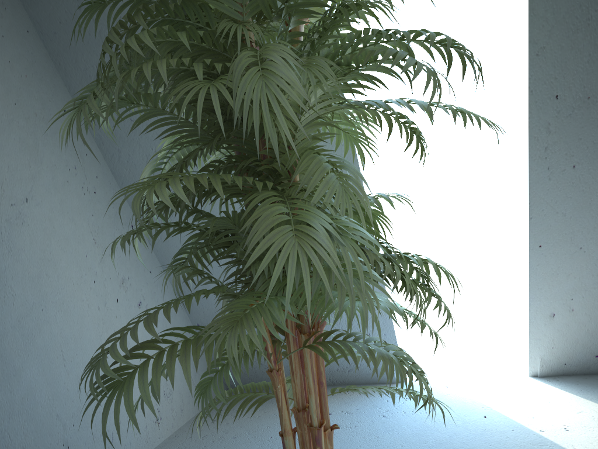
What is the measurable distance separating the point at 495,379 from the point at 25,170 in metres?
2.52

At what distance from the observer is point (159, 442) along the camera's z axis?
97.8 inches

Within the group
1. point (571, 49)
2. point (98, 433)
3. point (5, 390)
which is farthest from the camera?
point (98, 433)

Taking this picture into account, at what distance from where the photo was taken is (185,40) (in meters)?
0.95

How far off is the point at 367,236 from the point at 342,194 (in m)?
0.11

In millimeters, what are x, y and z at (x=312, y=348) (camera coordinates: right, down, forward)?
(29, 263, 1102)

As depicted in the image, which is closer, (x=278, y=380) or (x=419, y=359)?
(x=278, y=380)

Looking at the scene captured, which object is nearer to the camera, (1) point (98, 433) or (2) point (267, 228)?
(2) point (267, 228)

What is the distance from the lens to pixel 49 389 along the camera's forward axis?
1856 millimetres

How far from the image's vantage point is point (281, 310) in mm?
938

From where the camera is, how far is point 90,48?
2026 millimetres

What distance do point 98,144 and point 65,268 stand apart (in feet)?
1.96

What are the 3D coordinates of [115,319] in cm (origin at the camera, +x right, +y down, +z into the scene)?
(-80, 42, 227)

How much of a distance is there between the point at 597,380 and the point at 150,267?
2337mm

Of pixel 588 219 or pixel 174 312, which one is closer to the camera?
pixel 588 219

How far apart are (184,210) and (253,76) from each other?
24.7 inches

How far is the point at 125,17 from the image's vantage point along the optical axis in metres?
1.02

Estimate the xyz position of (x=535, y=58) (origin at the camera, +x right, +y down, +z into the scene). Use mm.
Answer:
(833, -584, 1821)

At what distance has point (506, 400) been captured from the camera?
251 centimetres

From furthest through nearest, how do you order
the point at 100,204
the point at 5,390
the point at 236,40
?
1. the point at 100,204
2. the point at 5,390
3. the point at 236,40

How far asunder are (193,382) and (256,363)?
396 millimetres

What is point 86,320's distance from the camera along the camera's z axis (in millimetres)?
2089

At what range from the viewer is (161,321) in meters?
2.63
